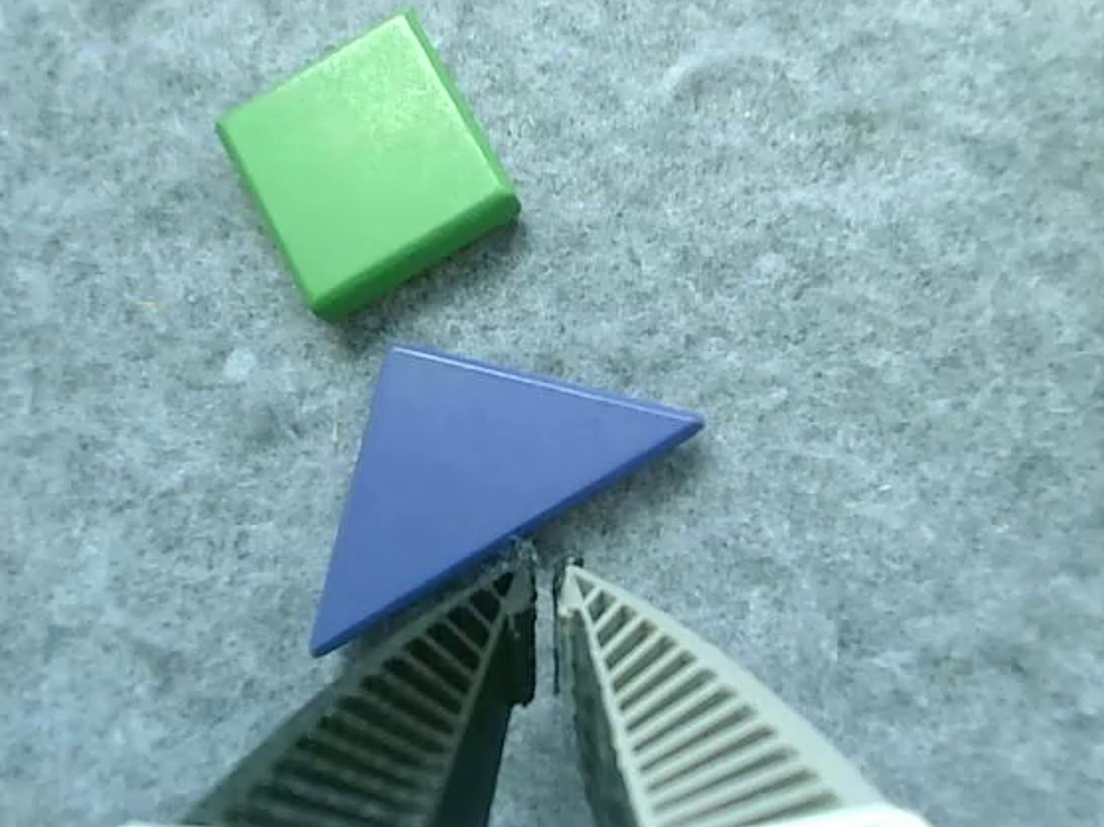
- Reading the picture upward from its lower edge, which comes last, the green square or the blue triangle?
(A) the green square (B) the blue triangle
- (A)
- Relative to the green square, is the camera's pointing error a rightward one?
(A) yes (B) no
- (A)
